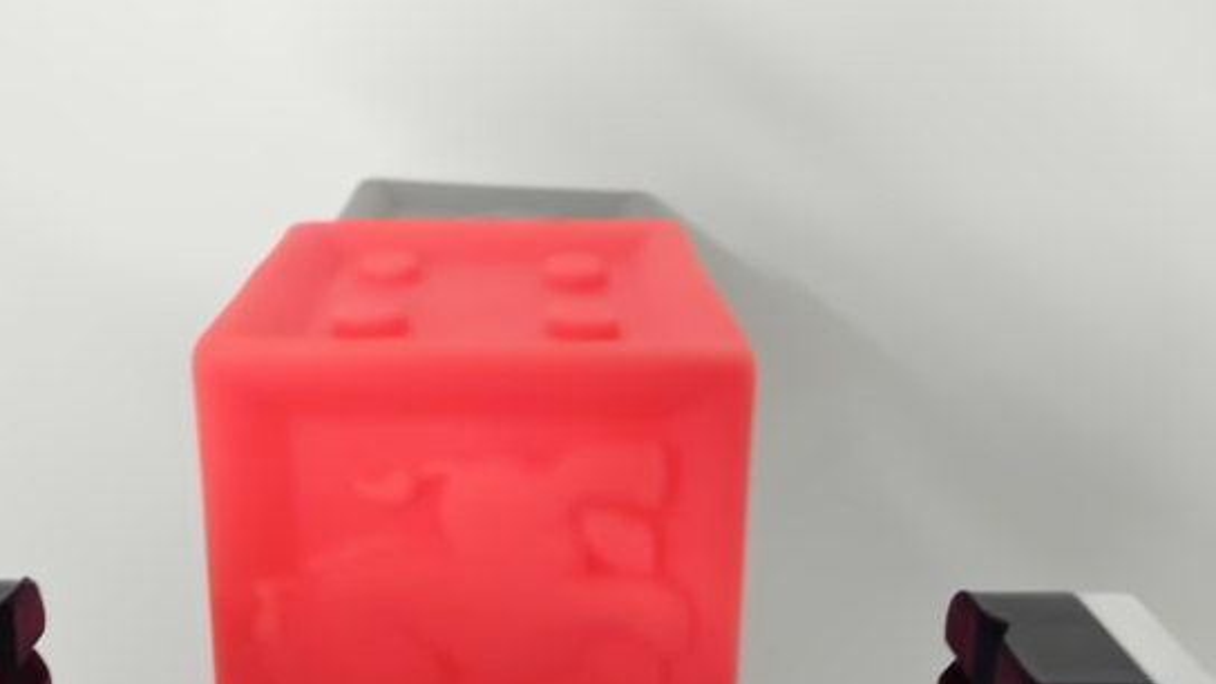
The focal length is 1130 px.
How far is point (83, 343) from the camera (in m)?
0.22
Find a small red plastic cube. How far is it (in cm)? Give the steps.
Location: (479, 425)
Edge pixels: (209, 518), (743, 518)
Apparent size = 743 − 209 = 534 px
Physical size ≈ 5.2 cm
Depth = focal length × physical size ÷ apparent size = 1130 × 5.2 ÷ 534 = 11.0 cm
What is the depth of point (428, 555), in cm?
11.2
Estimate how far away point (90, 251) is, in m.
0.21
